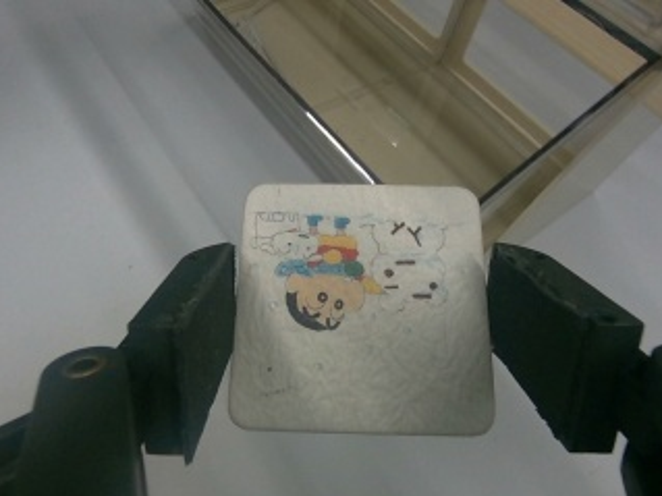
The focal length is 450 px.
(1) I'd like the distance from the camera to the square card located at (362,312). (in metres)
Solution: 0.087 metres.
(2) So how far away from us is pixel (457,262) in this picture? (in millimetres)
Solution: 90 millimetres.
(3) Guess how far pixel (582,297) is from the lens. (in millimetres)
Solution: 71 millimetres.
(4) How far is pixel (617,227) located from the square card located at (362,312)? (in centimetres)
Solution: 23.4 centimetres.
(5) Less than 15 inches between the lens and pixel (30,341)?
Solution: Yep.
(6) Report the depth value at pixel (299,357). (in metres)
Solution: 0.085 metres.
